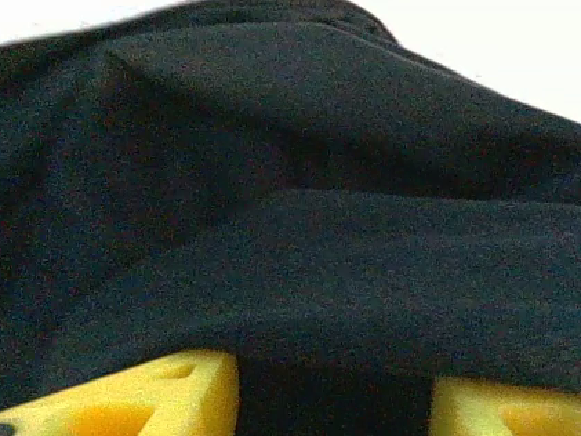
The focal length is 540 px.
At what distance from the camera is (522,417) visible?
0.231 ft

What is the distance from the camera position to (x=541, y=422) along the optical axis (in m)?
0.071

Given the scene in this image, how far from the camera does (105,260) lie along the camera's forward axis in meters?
0.186

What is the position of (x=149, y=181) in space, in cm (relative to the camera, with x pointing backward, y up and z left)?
(-19.4, 1.3, 5.0)

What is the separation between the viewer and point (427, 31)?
288 mm

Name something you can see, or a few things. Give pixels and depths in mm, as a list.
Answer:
- black shirt (294, 191): 182 mm

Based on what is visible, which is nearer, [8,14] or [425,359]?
[425,359]

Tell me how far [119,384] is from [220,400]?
16 mm

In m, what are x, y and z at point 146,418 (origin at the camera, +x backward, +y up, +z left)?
(-0.074, -0.026, 0.019)

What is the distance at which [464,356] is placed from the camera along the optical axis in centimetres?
7.5

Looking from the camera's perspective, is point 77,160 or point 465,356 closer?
point 465,356

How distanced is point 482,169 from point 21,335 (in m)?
0.160

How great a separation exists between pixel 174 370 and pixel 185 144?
0.124 metres

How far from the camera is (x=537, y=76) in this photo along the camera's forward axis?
0.307 m

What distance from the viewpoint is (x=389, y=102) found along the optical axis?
17.3 cm

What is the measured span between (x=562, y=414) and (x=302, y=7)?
0.642 ft

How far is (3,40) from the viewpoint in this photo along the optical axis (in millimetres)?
219

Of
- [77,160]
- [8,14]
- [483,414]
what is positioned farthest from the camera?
[8,14]
